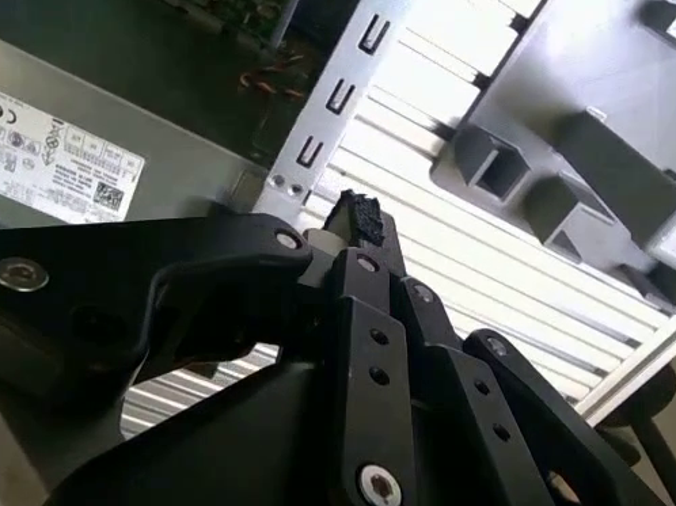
distance camera the surface at (641,400) -> 1.581 m
Camera-to-surface at (566,73) range? -> 0.331 m
Check whether the distance from the camera to the surface at (190,168) is below 0.3 m. -> yes
Which one's further back, the surface at (64,75) or the surface at (37,404)? -> the surface at (64,75)
How distant is the surface at (240,163) from the surface at (566,73)? -> 0.233 m
For this image, determine the depth of the surface at (240,163). -> 0.204 m
Give me the depth of the surface at (215,38). -> 0.309 m
